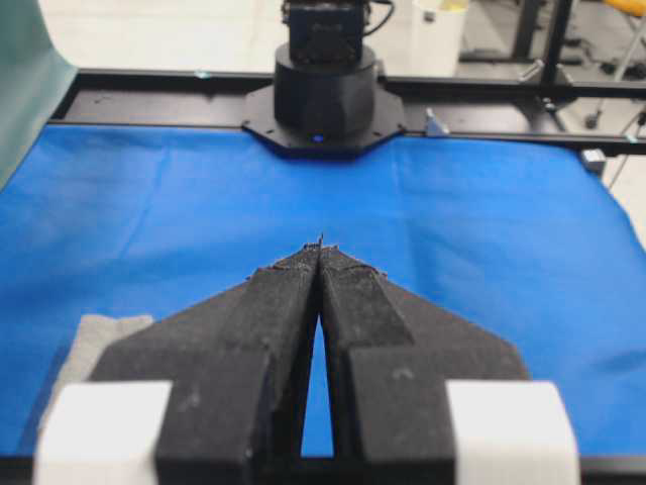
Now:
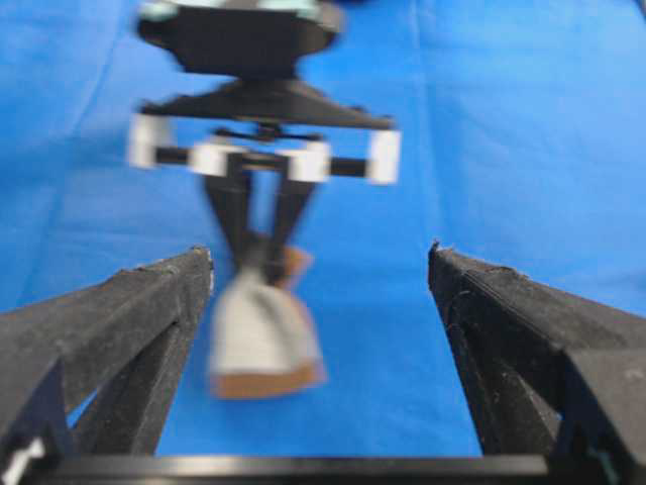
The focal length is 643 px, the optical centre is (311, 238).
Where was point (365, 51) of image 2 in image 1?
[356, 195]
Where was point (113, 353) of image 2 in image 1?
on the gripper
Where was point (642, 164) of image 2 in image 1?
[587, 277]
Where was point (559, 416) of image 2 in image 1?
on the gripper
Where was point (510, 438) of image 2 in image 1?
on the gripper
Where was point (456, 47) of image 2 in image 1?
[430, 193]
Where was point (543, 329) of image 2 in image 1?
on the gripper
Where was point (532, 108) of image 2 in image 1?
[493, 237]
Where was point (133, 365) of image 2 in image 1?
on the gripper
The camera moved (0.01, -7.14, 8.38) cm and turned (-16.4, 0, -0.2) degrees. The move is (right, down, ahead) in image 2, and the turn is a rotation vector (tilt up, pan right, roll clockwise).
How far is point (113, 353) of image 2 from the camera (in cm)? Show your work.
Same point in image 1: it moves with the camera, so can't triangulate
Estimated depth ≈ 10.8 cm
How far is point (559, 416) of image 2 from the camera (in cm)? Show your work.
Same point in image 1: it moves with the camera, so can't triangulate
Estimated depth ≈ 9.2 cm
